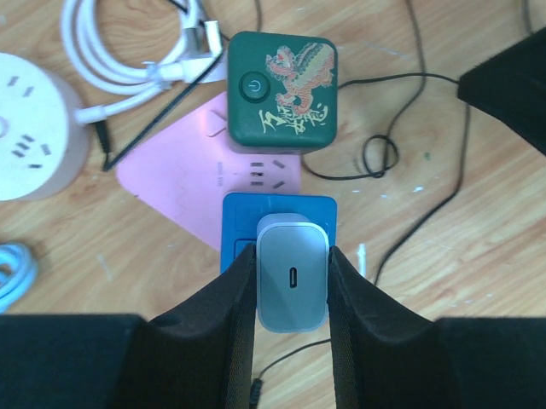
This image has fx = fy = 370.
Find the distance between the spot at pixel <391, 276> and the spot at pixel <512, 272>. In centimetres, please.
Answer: ~9.2 centimeters
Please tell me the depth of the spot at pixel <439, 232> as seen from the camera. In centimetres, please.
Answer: ~26.8 centimeters
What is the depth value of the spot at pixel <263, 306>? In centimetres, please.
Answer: ~13.6 centimeters
